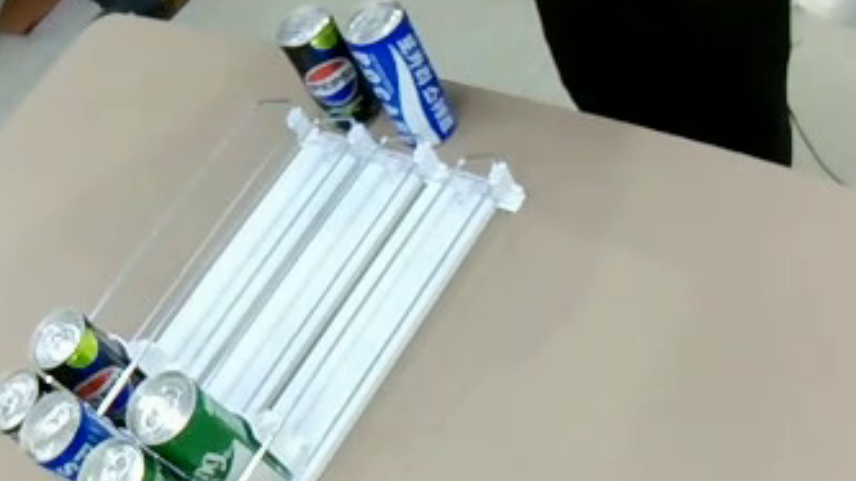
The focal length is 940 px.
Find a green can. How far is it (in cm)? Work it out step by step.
Location: (173, 417)
Opposite edges: (182, 473), (231, 413)
Span in pixels = √((231 − 182)² + (473 − 413)²) = 77 px
Real span ≈ 5.0 cm
Depth = focal length × real span / span in pixels = 940 × 5.0 / 77 = 61.0 cm
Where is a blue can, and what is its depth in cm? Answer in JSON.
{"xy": [60, 435], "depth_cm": 59.1}
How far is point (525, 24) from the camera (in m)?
2.147
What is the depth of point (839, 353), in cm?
56.4
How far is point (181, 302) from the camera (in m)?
0.816
